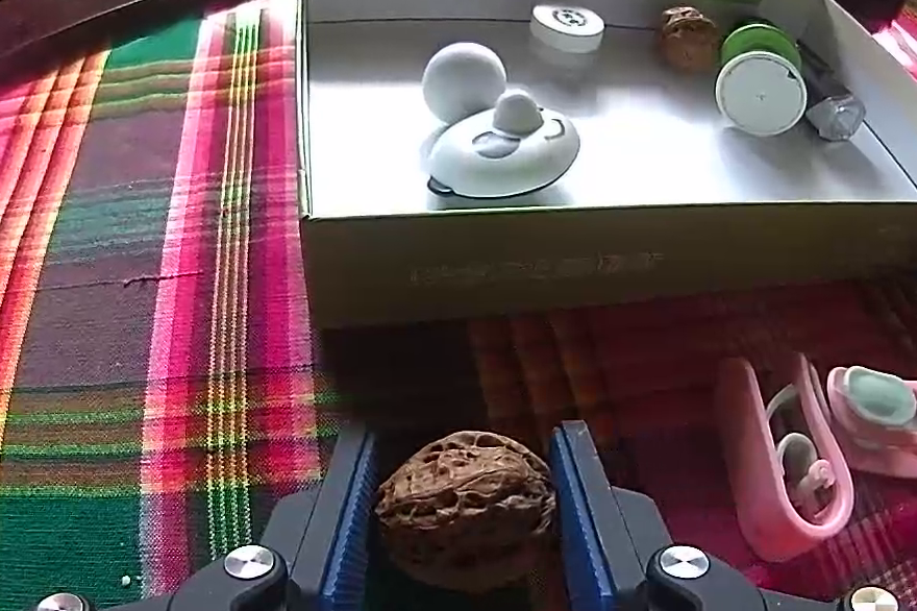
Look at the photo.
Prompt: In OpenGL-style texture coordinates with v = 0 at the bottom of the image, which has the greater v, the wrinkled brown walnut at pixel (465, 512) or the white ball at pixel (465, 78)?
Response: the white ball

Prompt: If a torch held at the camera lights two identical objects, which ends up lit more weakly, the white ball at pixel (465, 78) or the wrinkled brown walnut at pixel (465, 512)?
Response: the white ball

